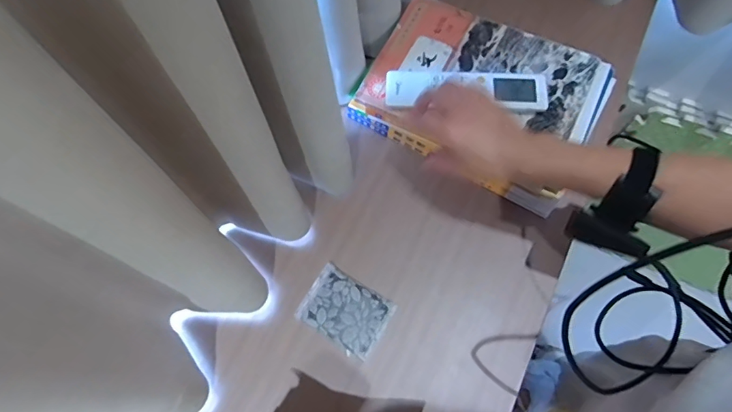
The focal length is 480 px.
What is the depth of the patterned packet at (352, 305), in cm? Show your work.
Edge pixels: (309, 288), (381, 335)
True size across the view ≈ 10.3 cm
Apparent size = √((381 - 309)² + (335 - 288)²) = 86 px
Distance from the camera = focal length · true size / apparent size = 480 · 10.3 / 86 = 57.5 cm
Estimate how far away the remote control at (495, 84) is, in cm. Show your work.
Edge pixels: (385, 88), (548, 94)
True size across the view ≈ 19.7 cm
Apparent size = √((548 - 385)² + (94 - 88)²) = 163 px
Distance from the camera = focal length · true size / apparent size = 480 · 19.7 / 163 = 58.0 cm
